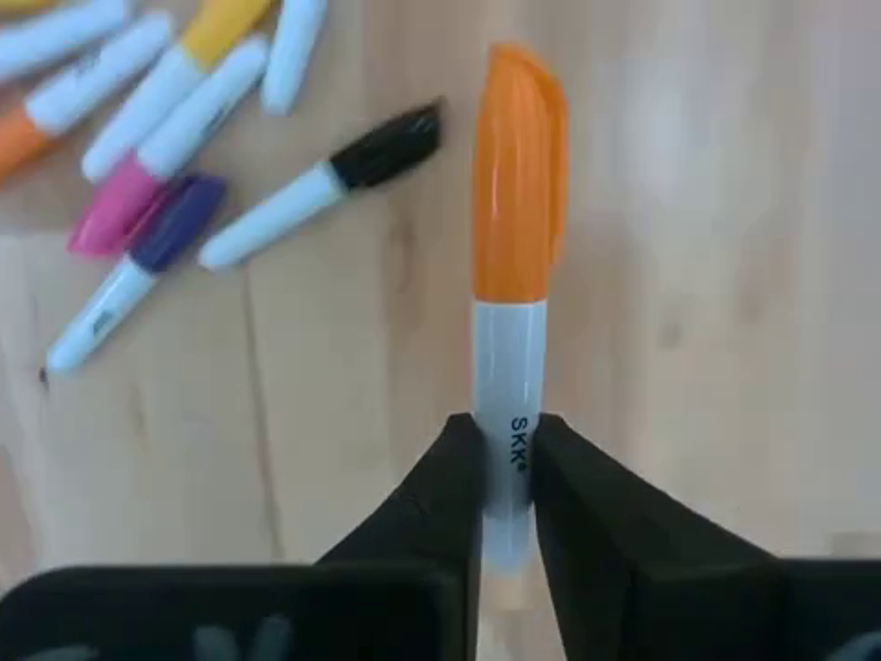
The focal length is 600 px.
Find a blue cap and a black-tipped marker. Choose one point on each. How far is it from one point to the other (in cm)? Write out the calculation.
Blue cap: pixel (191, 204), depth ≈ 18.0 cm
Black-tipped marker: pixel (402, 140), depth ≈ 17.7 cm
Gap across the image ≈ 6.7 cm
Depth gap = 18.0 - 17.7 = 0.3 cm
Total distance = sqrt(gap across the image^2 + depth gap^2) = sqrt(6.7^2 + 0.3^2) = 6.7 cm
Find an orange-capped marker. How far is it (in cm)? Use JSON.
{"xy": [522, 140], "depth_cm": 8.4}
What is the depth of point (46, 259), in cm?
19.5
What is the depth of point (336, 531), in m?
0.215
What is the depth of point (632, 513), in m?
0.068
